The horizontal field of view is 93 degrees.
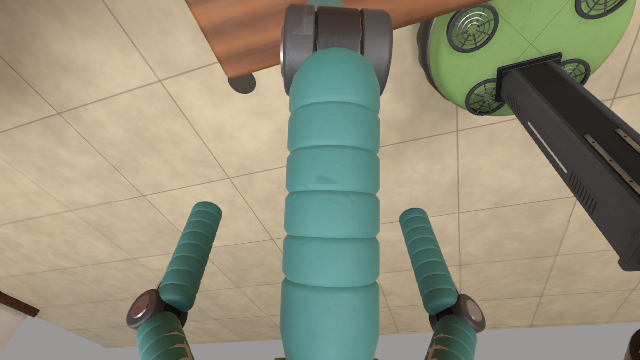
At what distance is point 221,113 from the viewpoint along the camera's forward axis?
141.0cm

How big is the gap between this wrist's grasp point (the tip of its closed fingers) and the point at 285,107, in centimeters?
128.6

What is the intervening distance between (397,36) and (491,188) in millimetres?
995

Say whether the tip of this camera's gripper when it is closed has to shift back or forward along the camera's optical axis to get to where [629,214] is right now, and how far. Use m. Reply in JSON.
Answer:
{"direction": "forward", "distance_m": 0.404}

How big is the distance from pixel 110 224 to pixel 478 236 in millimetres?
2451

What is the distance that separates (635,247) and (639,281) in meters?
2.49

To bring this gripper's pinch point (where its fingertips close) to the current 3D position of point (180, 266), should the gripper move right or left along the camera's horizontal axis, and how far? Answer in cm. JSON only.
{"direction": "left", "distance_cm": 5.1}

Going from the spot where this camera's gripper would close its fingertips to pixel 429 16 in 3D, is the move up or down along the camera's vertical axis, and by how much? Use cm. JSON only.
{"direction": "up", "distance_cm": 21.6}

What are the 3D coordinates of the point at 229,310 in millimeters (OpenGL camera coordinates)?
(-889, -1282, -2985)

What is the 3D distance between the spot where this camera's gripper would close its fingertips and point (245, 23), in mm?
385

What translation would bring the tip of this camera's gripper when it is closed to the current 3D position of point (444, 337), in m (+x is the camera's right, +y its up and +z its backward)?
(0.044, -0.059, 0.029)

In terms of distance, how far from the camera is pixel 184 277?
11.4cm

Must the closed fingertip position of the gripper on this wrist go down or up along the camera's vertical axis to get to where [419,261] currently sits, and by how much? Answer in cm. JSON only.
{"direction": "down", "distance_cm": 4.0}

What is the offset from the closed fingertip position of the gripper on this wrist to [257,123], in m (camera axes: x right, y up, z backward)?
(-0.293, 0.261, -1.305)

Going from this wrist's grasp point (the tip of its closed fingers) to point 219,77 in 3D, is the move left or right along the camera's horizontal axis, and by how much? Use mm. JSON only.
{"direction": "left", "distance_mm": 423}

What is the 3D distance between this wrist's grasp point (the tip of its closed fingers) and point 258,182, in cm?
161.9

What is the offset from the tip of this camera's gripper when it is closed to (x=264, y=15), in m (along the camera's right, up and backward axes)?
(-0.075, 0.223, -0.292)

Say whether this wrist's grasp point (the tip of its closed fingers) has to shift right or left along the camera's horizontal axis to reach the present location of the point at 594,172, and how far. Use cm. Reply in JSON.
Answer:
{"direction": "right", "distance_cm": 55.5}

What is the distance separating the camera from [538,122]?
2.538 ft

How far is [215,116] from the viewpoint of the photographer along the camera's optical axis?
1.42 meters
